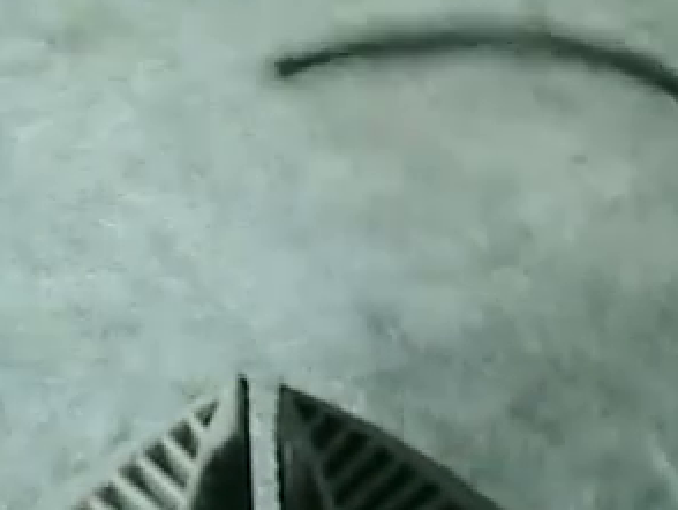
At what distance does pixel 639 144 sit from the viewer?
0.535 ft

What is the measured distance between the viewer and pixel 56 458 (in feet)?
0.533

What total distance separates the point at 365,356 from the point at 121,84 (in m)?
0.064

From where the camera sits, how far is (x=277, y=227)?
0.551 ft

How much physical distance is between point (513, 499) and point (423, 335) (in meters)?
0.027

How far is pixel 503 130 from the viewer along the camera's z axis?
167 mm

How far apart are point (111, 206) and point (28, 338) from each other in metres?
0.025

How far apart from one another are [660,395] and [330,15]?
0.267 feet

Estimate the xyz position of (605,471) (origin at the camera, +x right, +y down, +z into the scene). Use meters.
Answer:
(0.038, 0.031, 0.151)

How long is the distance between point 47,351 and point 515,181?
0.079m

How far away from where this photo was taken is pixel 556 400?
6.08 inches

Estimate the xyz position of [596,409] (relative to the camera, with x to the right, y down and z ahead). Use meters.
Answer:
(0.037, 0.022, 0.153)

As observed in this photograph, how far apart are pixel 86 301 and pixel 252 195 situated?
32 millimetres

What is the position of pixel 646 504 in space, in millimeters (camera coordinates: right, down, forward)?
(43, 35, 149)

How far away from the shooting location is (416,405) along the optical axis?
0.515 feet

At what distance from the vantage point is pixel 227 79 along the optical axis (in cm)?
17.6

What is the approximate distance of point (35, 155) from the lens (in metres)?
0.177

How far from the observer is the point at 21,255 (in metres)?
0.173
